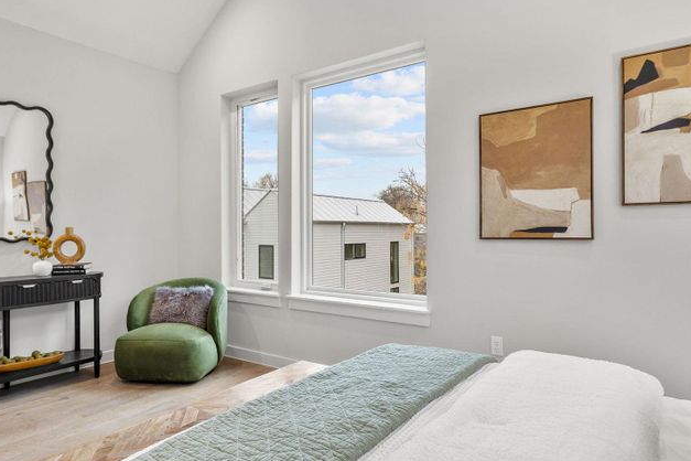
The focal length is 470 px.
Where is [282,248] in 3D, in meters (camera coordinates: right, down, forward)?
(-0.53, 0.15, 3.93)

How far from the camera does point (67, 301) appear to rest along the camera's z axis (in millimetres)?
3697

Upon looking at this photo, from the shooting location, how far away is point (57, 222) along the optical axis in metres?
3.89

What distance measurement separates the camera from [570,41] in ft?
8.51

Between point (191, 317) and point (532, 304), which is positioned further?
point (191, 317)

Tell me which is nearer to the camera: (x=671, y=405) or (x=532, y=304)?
(x=671, y=405)

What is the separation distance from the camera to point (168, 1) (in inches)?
161

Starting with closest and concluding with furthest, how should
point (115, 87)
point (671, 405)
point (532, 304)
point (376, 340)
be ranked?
1. point (671, 405)
2. point (532, 304)
3. point (376, 340)
4. point (115, 87)

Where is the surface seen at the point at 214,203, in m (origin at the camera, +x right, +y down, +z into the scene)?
(-1.24, -0.25, 4.44)

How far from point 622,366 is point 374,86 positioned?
2601mm

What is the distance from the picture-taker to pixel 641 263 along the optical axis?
239cm

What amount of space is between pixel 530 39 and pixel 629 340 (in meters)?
1.73

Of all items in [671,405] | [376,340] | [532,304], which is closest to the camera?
[671,405]

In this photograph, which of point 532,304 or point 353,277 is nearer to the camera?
point 532,304

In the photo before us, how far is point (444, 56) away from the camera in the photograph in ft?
10.0

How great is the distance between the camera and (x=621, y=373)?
1.54 metres

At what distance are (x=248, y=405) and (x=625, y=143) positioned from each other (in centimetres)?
220

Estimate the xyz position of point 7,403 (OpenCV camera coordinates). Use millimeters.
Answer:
(-2327, 1187, 3209)

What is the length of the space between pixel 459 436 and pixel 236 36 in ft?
13.3

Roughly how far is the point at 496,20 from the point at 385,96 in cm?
95

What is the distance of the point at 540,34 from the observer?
2.69m

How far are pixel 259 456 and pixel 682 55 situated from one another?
256 cm

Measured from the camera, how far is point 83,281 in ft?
12.3
